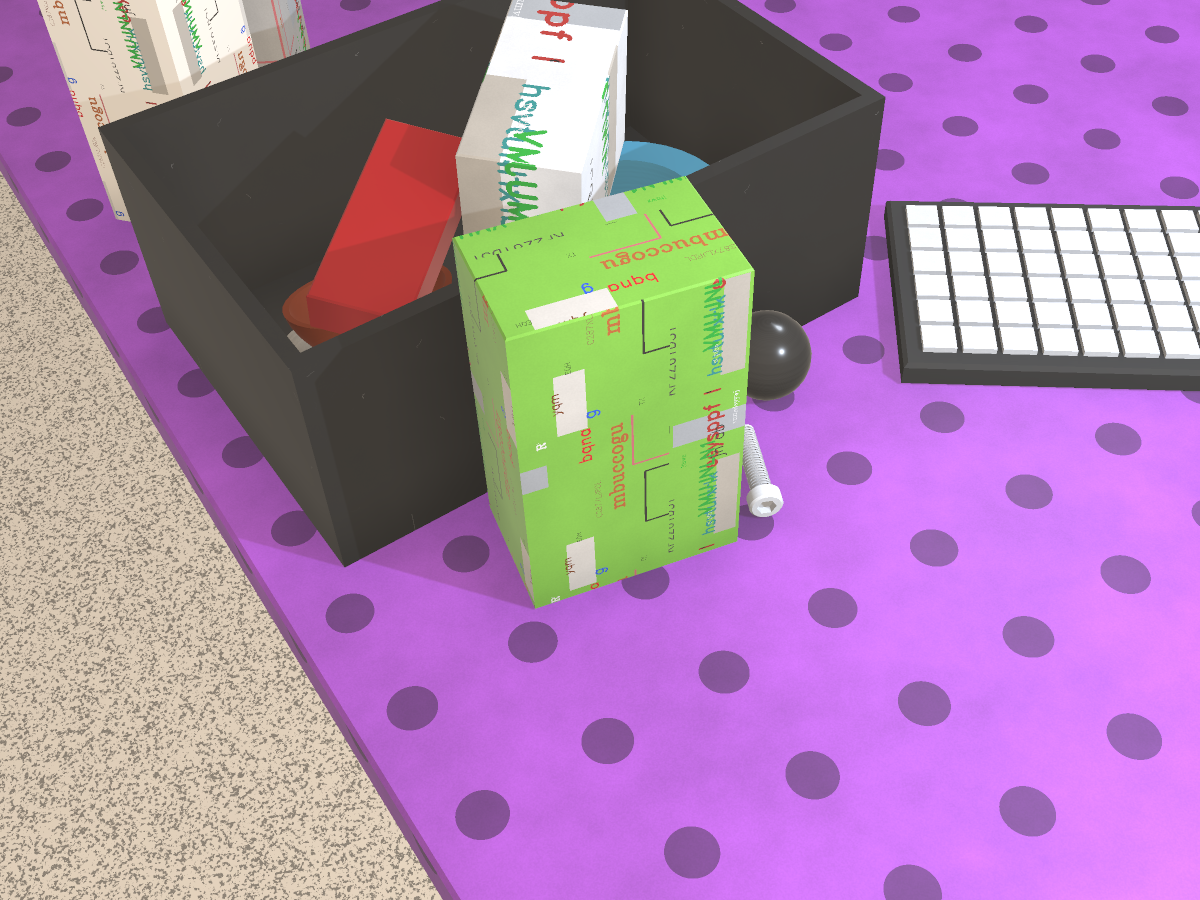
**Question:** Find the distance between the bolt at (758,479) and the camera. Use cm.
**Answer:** 62.4 cm

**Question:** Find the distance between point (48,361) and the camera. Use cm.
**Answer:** 174.4 cm

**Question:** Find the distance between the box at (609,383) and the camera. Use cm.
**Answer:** 51.3 cm

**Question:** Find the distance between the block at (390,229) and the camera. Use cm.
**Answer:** 60.8 cm

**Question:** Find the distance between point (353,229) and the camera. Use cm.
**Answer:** 60.6 cm

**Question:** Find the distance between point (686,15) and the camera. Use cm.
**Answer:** 72.6 cm

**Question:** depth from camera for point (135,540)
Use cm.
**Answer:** 154.2 cm

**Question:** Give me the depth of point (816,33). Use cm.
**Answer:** 89.5 cm

